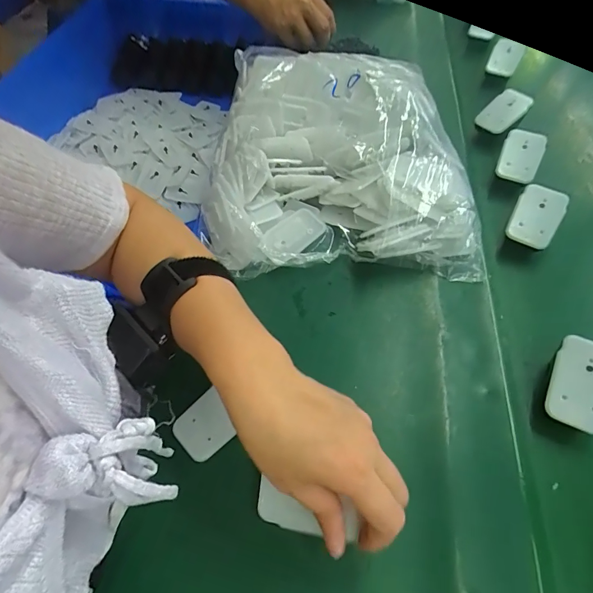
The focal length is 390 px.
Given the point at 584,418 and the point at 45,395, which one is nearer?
the point at 45,395

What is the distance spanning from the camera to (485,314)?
0.359m

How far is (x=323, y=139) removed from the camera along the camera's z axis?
416mm

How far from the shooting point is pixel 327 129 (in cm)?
41.8

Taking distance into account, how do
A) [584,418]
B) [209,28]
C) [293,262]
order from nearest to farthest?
[584,418], [293,262], [209,28]

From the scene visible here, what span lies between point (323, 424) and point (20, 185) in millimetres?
217

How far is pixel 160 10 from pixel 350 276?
0.719 meters

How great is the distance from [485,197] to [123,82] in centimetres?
69.7

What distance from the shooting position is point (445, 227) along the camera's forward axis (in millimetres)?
374

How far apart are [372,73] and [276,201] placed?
0.166m

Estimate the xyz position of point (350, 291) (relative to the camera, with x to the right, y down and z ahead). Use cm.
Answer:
(5.4, -0.5, 38.6)

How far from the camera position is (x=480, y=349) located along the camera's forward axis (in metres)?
0.337

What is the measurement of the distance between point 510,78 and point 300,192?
36.3cm

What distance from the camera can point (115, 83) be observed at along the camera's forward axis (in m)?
0.748

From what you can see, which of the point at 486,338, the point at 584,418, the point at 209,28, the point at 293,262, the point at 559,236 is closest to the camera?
the point at 584,418

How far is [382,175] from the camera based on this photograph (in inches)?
15.21

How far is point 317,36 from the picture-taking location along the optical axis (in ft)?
1.886

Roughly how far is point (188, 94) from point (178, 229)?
53.7 cm

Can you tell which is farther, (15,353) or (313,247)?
(313,247)

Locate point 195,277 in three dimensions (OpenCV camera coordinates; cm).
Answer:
(-6.9, -1.3, 26.5)

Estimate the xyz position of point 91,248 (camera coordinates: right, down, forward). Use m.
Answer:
(-0.143, -0.034, 0.271)

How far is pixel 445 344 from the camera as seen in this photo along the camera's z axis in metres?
0.342
